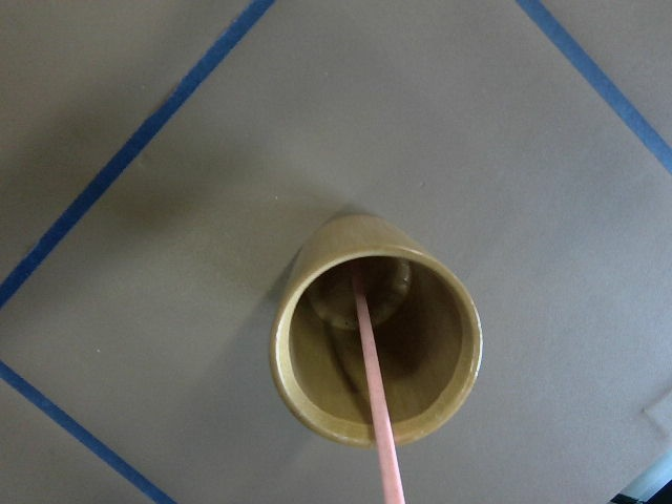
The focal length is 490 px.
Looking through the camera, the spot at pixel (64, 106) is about 0.292 m away.
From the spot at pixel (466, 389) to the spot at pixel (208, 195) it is 0.193 m.
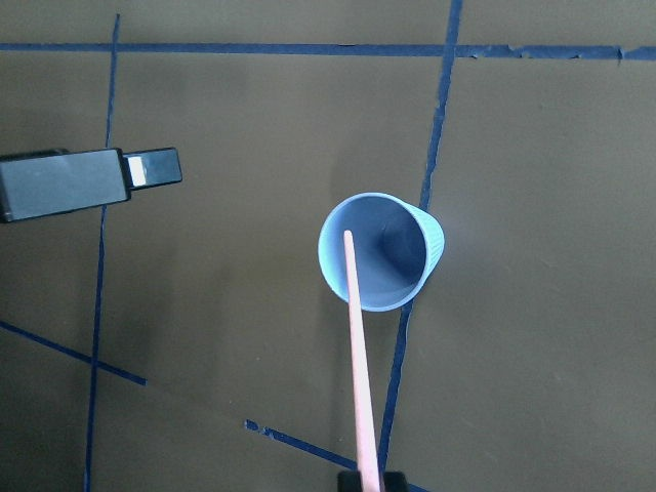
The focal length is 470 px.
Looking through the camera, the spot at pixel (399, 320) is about 0.435 m away.
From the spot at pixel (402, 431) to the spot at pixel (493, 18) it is 0.367 m.
